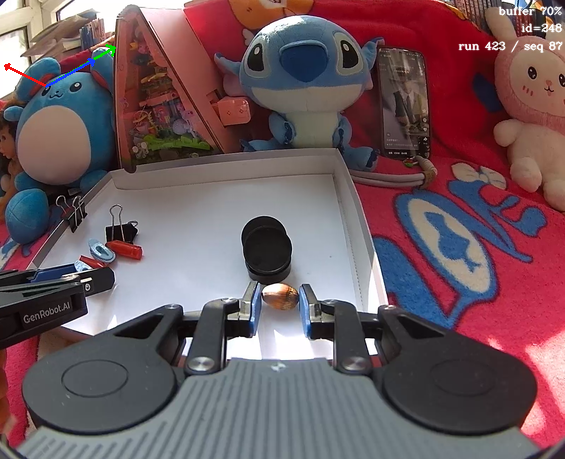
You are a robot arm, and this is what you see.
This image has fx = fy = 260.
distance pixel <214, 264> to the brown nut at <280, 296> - 77 millimetres
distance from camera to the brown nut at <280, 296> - 149 millimetres
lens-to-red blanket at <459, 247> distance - 190 millimetres
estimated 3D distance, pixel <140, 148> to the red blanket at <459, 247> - 390 millimetres
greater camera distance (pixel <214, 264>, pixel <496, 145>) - Pixel <496, 145>
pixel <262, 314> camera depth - 167 millimetres
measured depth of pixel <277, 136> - 291 millimetres
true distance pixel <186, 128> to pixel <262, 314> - 240 millimetres
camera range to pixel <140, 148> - 317 millimetres
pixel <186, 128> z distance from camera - 293 millimetres
